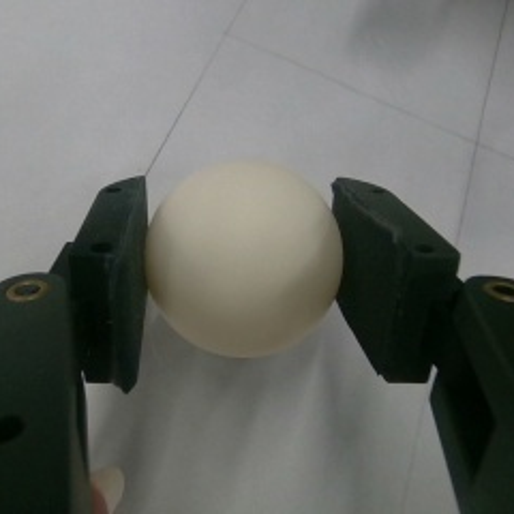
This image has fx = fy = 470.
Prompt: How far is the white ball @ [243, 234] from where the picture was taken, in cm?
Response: 7.3 centimetres

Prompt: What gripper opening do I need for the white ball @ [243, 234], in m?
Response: 0.034 metres

